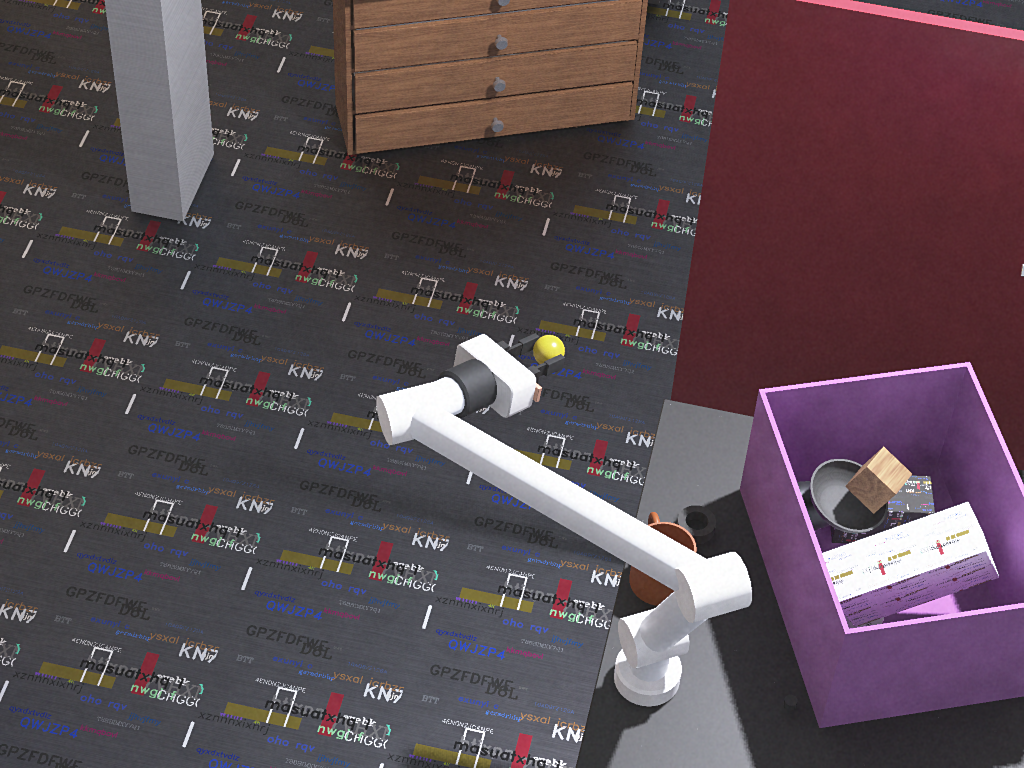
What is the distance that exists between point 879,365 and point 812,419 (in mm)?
545

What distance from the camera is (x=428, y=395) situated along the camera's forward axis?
2.848 metres

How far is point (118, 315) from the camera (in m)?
4.482

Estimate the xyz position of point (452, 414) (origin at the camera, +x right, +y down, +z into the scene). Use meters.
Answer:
(-0.077, 0.040, 2.892)

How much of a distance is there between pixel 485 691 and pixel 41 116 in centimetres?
174.4

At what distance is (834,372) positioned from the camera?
11.845 feet

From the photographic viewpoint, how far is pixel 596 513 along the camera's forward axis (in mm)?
2674

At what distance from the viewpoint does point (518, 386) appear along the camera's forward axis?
9.535ft

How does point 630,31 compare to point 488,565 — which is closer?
point 488,565

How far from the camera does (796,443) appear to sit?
309.9 centimetres

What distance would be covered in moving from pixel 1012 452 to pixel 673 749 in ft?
3.445

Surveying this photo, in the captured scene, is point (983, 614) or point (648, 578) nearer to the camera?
point (983, 614)

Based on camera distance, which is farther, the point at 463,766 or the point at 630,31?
the point at 630,31

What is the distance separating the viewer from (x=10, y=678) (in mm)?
3920

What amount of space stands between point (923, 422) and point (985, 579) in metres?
0.281

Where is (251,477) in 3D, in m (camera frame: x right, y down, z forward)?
(-0.495, 0.178, 4.230)

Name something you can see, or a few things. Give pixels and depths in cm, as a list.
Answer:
- ball (547, 348): 299.3 cm
- bowl (841, 499): 298.3 cm

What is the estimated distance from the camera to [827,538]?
311.3 cm
